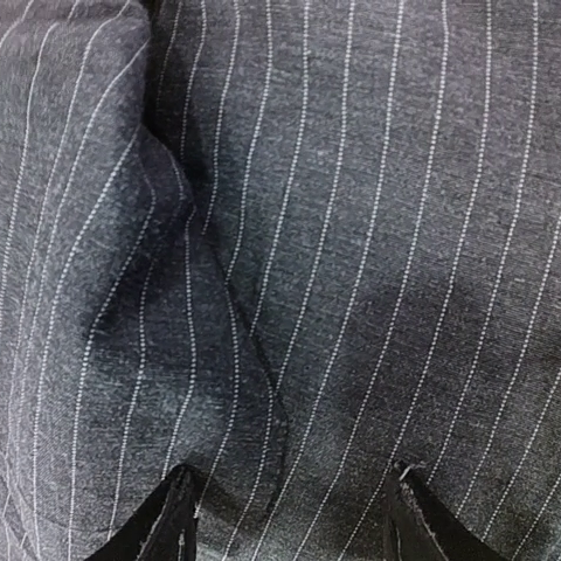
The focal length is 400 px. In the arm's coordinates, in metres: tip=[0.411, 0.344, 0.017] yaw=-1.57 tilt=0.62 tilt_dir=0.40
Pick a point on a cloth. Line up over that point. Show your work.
Cloth: at (285, 248)
Going straight down, the gripper lands at: (294, 475)
Offset right in the picture ~ 0.000 m
Offset up in the picture ~ 0.061 m
Picture right, in the arm's axes = (cos(yaw), sin(yaw)) = (cos(-1.57), sin(-1.57)) = (0.001, -1.000)
Picture up, in the arm's axes = (-sin(yaw), cos(yaw)) = (1.000, 0.001)
Move = offset right * picture right + offset up * picture up = 0.000 * (0.001, -1.000) + 0.061 * (1.000, 0.001) = (0.061, 0.000) m
Target = tip + move = (0.411, 0.344) + (0.061, 0.000) = (0.472, 0.344) m
Distance to move = sqrt(0.061**2 + 0.000**2) = 0.061 m
Lined up to begin with (within 0.02 m)? 0.061 >= 0.02, so no
